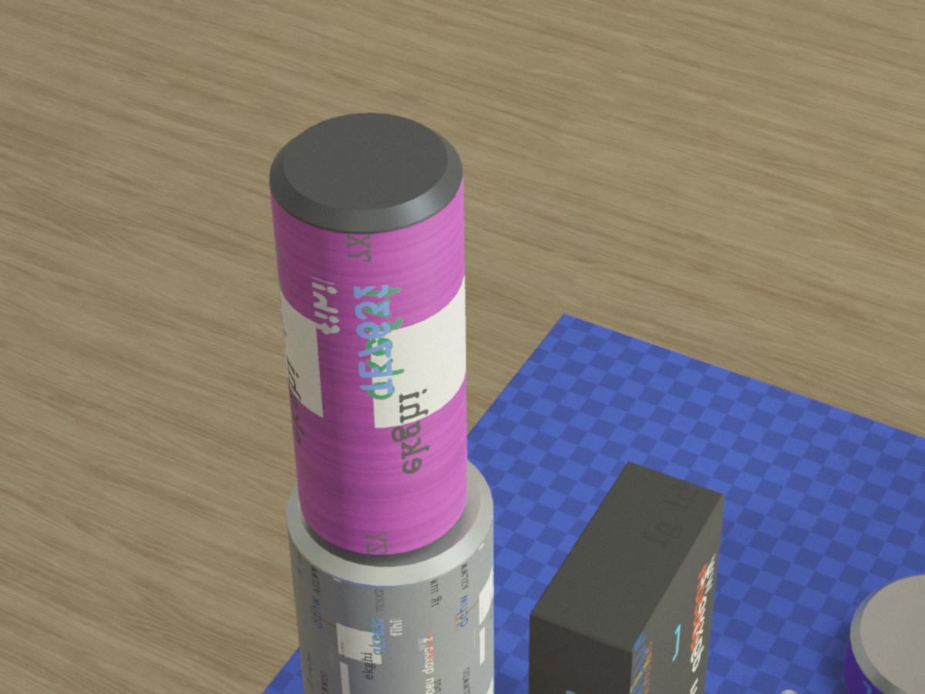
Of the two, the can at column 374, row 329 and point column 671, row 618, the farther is point column 671, row 618.
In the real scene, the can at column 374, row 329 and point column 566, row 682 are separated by 24 cm, point to point.
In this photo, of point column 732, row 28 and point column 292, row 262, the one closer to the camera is point column 292, row 262.
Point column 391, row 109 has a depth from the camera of 270 cm.
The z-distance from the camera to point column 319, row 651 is 65 cm.
